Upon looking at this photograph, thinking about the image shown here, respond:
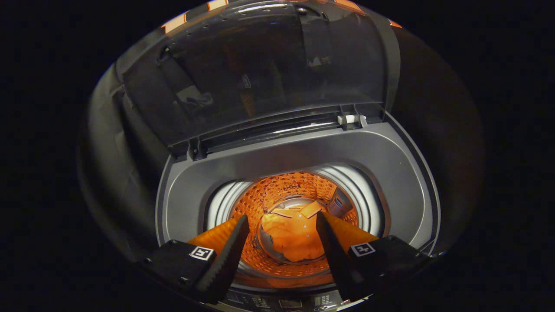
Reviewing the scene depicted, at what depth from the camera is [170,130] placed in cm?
16.1

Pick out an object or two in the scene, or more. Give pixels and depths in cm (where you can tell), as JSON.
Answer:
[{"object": "lid", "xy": [268, 73], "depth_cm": 12.6}, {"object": "washing machine", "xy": [299, 152], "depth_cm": 19.3}, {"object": "orange clothes", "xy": [291, 238]}]

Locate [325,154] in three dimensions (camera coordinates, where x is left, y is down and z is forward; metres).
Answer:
(-0.066, -0.012, 0.203)

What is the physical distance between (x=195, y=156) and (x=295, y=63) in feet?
0.646

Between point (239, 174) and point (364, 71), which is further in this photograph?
point (239, 174)

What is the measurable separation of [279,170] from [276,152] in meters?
0.046

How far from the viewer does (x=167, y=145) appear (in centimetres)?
18.0

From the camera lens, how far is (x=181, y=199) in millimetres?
171

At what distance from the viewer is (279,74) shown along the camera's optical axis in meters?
0.129

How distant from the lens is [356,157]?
0.201 m

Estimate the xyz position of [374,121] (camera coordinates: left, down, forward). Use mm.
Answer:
(-142, -69, 174)

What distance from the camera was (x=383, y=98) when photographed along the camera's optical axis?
0.150 metres

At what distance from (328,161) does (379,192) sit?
0.102 m

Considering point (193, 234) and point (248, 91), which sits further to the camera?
point (193, 234)

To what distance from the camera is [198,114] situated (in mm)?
154

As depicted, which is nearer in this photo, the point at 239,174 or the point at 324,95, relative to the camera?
the point at 324,95

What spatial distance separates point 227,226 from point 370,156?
0.212 m

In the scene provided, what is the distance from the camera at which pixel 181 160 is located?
19.3 cm
